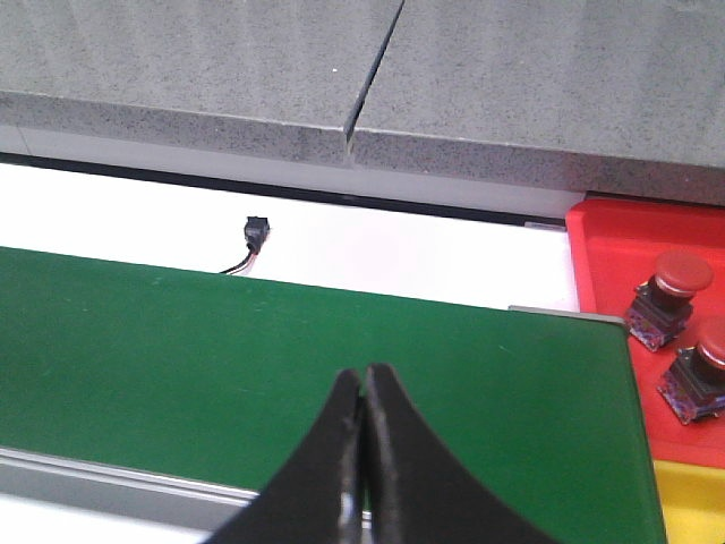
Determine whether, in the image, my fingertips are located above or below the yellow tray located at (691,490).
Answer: In the image, the fingertips are above the yellow tray located at (691,490).
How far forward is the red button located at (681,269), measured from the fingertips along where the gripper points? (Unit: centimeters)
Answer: Approx. 27.2 centimeters.
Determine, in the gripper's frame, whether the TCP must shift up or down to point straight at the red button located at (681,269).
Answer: To aim directly at the red button located at (681,269), the end effector must shift, in its own frame, down.
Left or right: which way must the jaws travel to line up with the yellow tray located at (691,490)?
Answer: The yellow tray located at (691,490)? right.
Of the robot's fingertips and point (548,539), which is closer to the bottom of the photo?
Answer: Point (548,539) is nearer the bottom of the photo than the robot's fingertips.
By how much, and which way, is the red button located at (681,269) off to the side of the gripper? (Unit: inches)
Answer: Maybe 8.7 inches right.
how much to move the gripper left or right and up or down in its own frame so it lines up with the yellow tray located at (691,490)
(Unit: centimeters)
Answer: The gripper should go 20.0 centimeters right and 18.3 centimeters down.
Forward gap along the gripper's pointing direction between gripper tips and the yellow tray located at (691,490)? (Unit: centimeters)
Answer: 17.7 centimeters along the approach axis.
